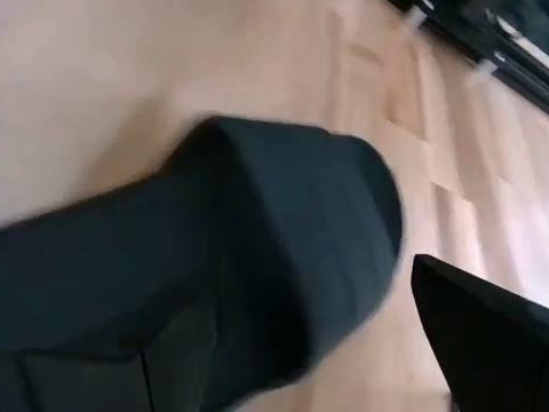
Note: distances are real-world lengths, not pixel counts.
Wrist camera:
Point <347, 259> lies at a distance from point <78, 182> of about eleven centimetres.
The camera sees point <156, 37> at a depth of twenty-two centimetres.
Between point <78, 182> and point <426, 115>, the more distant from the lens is point <426, 115>.
